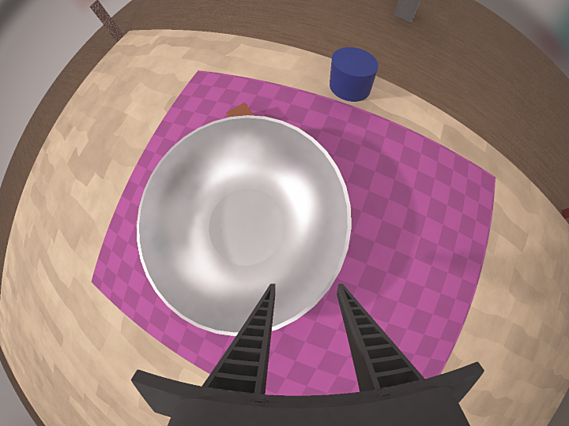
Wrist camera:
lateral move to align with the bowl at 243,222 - 5.7 centimetres to the left
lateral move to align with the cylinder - 5.7 centimetres to the right
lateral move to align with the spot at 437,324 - 15.1 centimetres to the right
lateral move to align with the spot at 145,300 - 17.9 centimetres to the left
